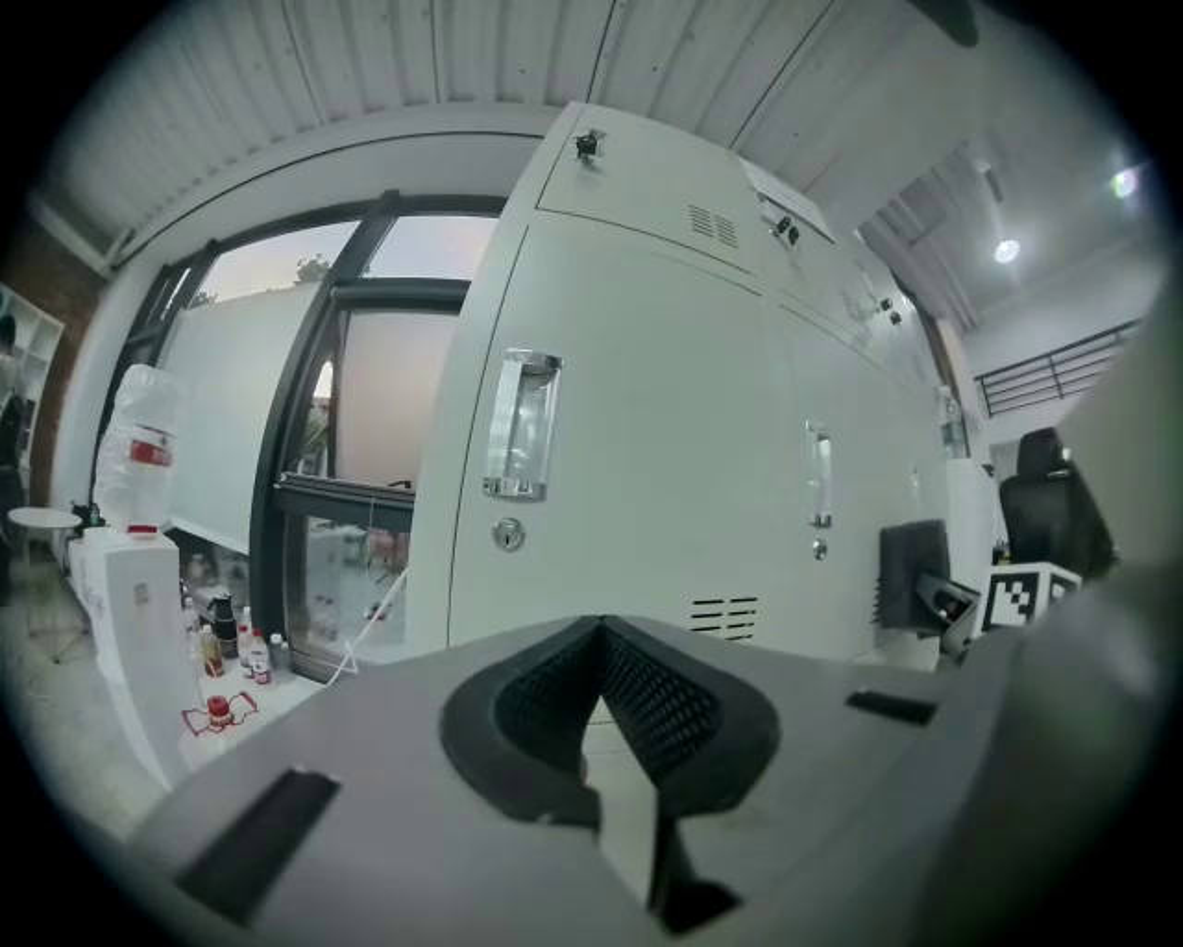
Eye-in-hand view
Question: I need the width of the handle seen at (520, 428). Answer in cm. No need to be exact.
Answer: Around 4 centimeters

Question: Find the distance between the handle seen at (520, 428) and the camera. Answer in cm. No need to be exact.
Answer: Around 19 centimeters

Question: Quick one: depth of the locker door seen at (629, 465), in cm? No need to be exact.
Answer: Around 20 centimeters

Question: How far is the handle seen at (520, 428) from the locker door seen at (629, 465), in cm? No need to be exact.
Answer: Around 8 centimeters

